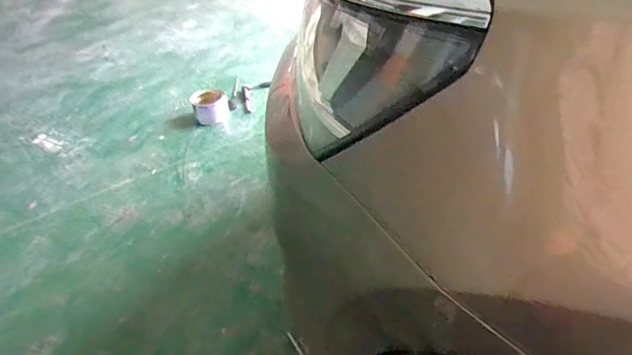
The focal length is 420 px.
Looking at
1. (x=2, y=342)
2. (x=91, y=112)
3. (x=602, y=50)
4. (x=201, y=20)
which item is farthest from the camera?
(x=201, y=20)

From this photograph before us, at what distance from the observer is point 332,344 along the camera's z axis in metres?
0.888

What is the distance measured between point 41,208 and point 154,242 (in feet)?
1.342

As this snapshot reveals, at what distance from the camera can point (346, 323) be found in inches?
34.94

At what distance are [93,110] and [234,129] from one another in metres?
0.570

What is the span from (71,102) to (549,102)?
5.696ft

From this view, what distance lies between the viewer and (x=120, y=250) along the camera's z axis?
117.2 centimetres

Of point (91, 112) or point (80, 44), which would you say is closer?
point (91, 112)

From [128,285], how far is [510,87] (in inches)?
39.54

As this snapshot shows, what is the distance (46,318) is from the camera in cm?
104.1

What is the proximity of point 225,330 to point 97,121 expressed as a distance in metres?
1.135

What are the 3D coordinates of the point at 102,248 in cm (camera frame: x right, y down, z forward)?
(-58.5, 19.6, 116.0)

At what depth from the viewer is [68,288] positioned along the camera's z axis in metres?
1.040

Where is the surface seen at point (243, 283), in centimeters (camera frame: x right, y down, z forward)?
(-18.8, 27.4, 109.2)

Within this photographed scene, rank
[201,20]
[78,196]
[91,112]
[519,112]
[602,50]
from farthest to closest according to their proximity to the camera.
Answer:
[201,20] → [91,112] → [78,196] → [519,112] → [602,50]

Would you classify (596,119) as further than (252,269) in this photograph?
No

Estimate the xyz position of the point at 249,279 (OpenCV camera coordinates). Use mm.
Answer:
(-173, 265, 1098)

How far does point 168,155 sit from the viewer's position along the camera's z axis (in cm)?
144.0

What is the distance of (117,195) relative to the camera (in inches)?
50.14

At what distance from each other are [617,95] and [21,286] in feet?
4.209

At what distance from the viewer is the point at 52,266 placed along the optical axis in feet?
3.452

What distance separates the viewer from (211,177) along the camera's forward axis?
4.473 feet

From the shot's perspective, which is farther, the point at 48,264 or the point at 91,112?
the point at 91,112
